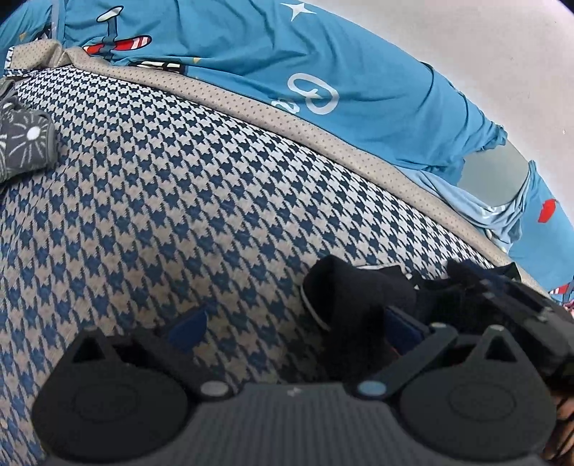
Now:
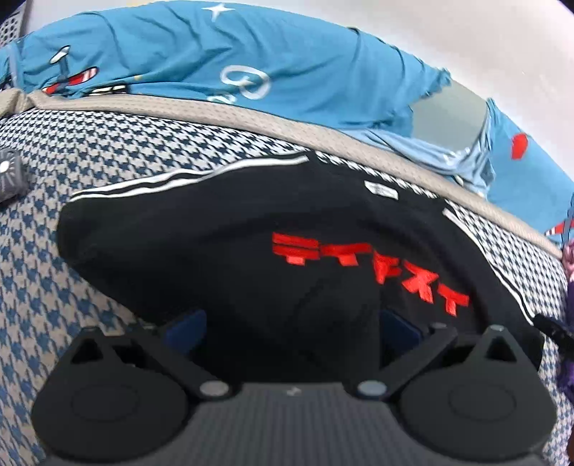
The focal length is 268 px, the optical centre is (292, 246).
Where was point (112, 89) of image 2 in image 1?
[165, 65]
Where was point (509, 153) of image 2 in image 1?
[537, 216]
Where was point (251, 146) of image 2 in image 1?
[312, 166]
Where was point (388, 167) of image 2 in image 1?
[432, 212]
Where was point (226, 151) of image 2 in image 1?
[287, 166]
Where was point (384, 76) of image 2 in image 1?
[448, 122]
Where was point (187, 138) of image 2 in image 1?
[246, 142]
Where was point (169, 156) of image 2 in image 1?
[227, 160]
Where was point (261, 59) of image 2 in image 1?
[334, 75]
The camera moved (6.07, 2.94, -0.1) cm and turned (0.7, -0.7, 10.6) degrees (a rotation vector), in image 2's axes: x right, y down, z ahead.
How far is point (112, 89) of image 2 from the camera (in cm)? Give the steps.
Same point in image 1: (165, 65)
Lens distortion: too large to triangulate
Depth ≈ 30.1 cm
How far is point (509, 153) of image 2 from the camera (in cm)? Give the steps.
Same point in image 1: (537, 216)
Lens distortion: too large to triangulate
Depth ≈ 34.2 cm
